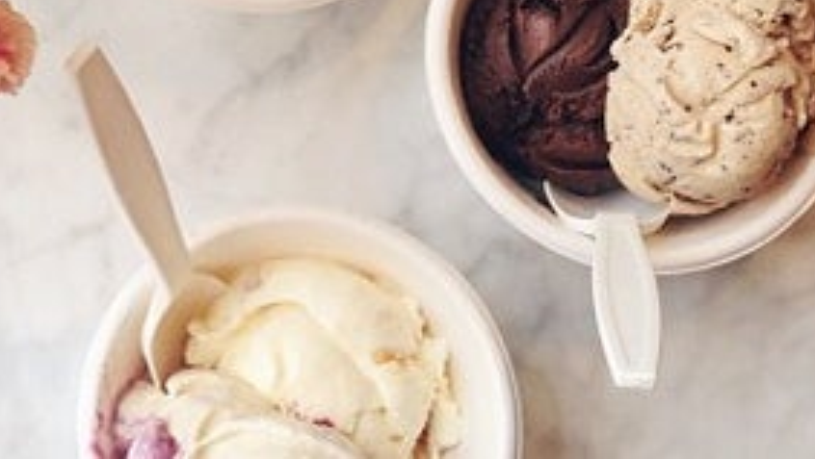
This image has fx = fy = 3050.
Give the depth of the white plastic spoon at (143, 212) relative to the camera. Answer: ~0.641 m.
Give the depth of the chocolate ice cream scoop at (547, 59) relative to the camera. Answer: ~0.672 m.
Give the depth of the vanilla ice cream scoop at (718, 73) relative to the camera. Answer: ~0.640 m.
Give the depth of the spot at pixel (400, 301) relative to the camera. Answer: ~0.668 m.
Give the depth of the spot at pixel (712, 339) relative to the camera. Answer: ~0.691 m.
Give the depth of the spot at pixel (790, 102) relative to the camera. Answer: ~0.642 m.
